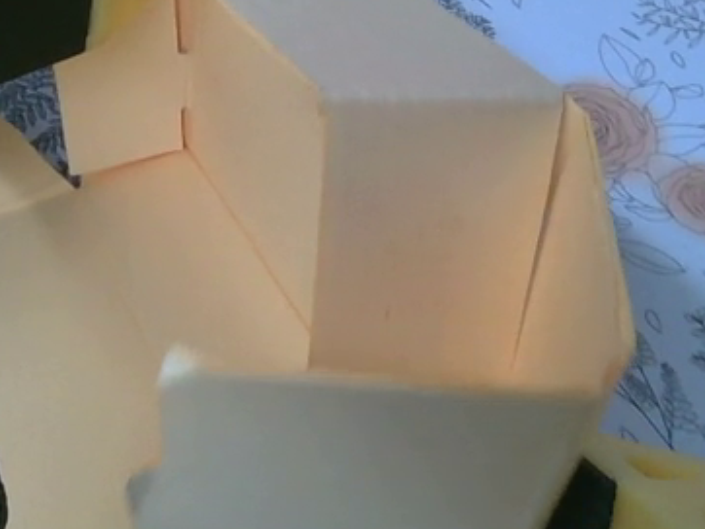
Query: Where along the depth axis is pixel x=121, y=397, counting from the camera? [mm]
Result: Maybe 205 mm.
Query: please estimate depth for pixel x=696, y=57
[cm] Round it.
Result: Somewhere near 28 cm.
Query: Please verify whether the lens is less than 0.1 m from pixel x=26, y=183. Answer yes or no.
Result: No
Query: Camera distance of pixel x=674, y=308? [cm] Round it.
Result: The camera is 24 cm from pixel x=674, y=308.
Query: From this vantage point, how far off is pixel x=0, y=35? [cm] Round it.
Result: 16 cm, roughly.
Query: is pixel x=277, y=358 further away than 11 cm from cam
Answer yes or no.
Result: Yes
